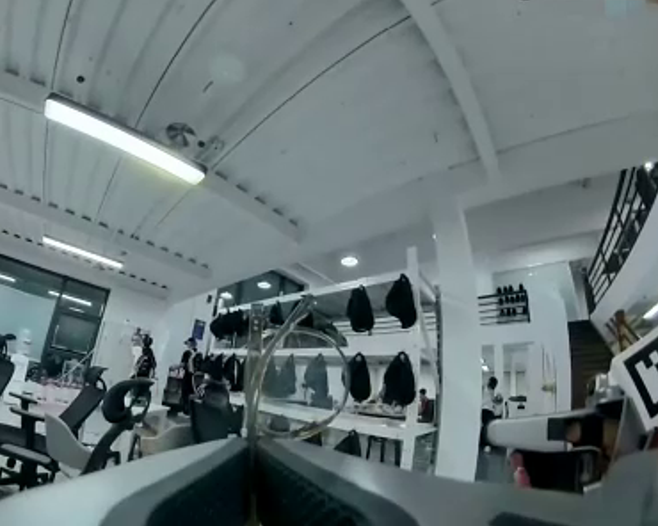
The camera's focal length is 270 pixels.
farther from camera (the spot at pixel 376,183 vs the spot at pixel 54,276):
spot at pixel 54,276
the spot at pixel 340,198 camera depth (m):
2.63
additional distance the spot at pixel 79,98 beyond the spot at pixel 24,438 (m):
0.52
